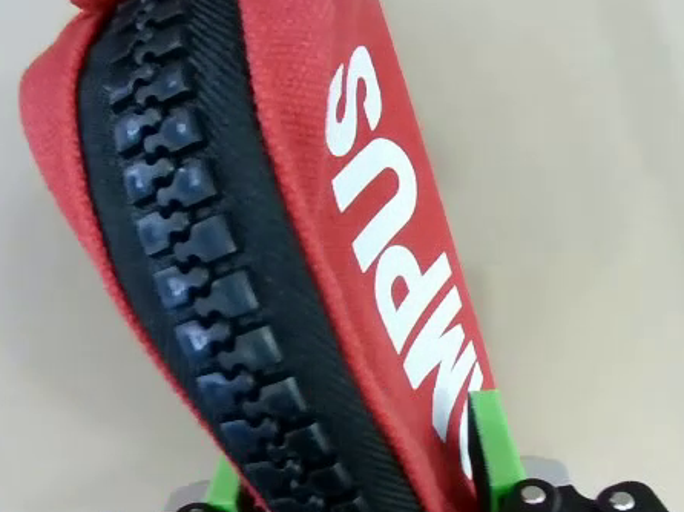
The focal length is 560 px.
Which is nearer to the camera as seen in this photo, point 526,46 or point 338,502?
point 338,502

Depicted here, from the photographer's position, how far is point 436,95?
16.6 cm

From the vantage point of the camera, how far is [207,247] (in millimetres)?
68

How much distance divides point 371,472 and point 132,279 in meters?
0.04

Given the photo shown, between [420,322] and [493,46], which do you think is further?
[493,46]

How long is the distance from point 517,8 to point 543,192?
0.202 ft

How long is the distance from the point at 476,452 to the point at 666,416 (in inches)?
6.03

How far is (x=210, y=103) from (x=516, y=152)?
0.427ft

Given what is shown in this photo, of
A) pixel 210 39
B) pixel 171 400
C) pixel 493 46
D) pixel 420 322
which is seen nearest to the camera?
pixel 210 39

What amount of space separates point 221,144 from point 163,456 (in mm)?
172

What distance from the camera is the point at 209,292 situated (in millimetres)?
70

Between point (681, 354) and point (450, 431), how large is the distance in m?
0.13

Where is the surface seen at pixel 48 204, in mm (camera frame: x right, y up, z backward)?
(-98, 18, -167)

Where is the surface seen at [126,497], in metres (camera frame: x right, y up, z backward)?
(-0.091, -0.102, -0.208)

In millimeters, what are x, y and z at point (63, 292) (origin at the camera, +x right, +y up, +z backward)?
(-97, -12, -177)

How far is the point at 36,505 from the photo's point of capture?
0.680 ft

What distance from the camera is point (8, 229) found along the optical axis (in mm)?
169

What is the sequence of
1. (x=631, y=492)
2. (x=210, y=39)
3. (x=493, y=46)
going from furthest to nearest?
(x=493, y=46)
(x=631, y=492)
(x=210, y=39)

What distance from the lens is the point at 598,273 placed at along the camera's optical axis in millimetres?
190

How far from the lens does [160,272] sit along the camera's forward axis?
0.231 ft

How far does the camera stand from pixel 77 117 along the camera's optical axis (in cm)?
7.4

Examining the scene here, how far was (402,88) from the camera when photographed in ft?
0.48

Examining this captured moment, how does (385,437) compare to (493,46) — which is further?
(493,46)
